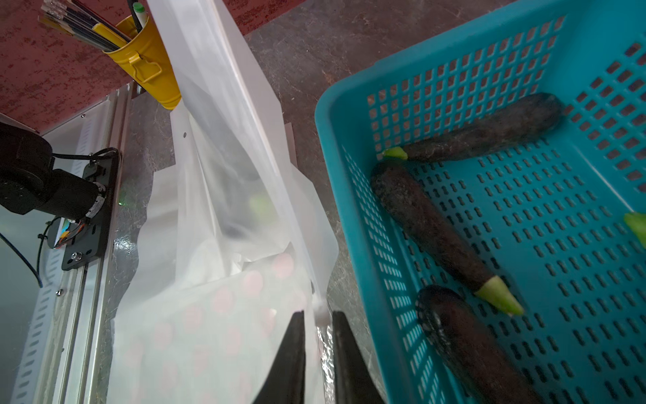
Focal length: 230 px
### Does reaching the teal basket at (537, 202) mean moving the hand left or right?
Right

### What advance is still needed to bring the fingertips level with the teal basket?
Approximately 128 millimetres

